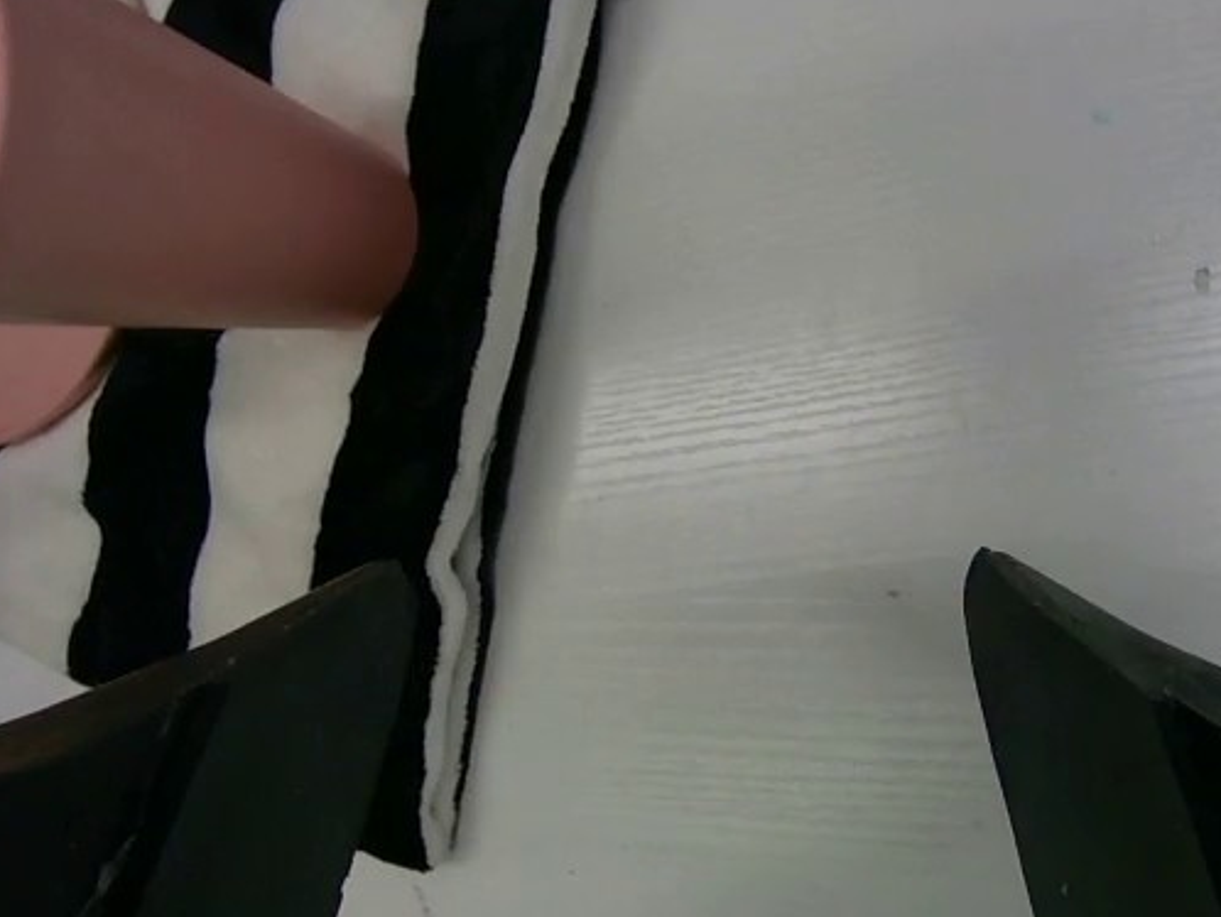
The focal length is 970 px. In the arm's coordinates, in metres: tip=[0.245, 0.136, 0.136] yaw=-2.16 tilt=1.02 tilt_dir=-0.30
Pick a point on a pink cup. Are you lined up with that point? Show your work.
Pink cup: at (123, 180)
Spot straight below the gripper: (880, 562)
Gap right in the image ≈ -0.130 m
Gap up in the image ≈ 0.083 m
Image right, in the arm's axes = (cos(yaw), sin(yaw)) = (cos(-2.16), sin(-2.16)) = (-0.556, -0.831)
Image up, in the arm's axes = (-sin(yaw), cos(yaw)) = (0.831, -0.556)
Move = gap right × image right + gap up × image up = -0.130 × (-0.556, -0.831) + 0.083 × (0.831, -0.556) = (0.141, 0.062) m
New position = tip + move = (0.245, 0.136) + (0.141, 0.062) = (0.386, 0.198) m
Distance to move = √(0.141² + 0.062²) = 0.154 m
Lined up (within 0.02 m)? 0.154 ≥ 0.02, so no
